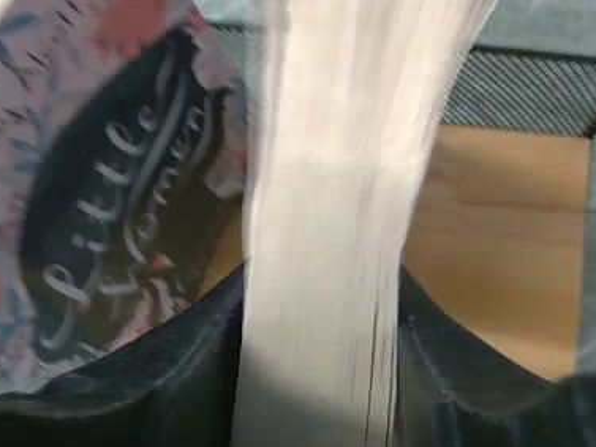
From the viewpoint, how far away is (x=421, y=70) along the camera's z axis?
11.7cm

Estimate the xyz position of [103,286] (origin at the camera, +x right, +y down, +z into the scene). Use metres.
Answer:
(-0.068, 0.022, 0.225)

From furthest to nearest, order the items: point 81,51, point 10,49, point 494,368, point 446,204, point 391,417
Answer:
point 446,204 > point 81,51 > point 10,49 > point 391,417 > point 494,368

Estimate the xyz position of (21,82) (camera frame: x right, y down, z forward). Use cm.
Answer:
(-6.3, -3.2, 14.4)

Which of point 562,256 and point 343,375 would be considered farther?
point 562,256

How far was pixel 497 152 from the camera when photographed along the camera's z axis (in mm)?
299

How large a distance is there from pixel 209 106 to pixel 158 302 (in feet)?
0.300

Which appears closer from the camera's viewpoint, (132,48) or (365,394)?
(365,394)

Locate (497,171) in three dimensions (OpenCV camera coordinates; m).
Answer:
(0.098, -0.026, 0.298)

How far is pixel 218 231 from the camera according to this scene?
0.309 metres

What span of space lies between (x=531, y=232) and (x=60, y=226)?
208 millimetres

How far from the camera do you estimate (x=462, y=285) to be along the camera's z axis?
29.2cm

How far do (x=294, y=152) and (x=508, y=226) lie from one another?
204mm

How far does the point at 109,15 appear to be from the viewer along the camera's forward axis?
157mm

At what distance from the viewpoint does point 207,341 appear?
0.096m

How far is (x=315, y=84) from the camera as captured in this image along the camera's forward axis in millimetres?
117

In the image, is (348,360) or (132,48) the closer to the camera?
(348,360)

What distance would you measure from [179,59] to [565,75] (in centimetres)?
14.6

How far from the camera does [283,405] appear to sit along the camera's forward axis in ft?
0.348

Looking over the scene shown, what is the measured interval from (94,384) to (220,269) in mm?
239

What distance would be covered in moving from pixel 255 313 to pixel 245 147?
0.184 meters

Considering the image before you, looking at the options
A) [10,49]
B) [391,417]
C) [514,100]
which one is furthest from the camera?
[514,100]

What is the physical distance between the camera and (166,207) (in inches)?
9.64
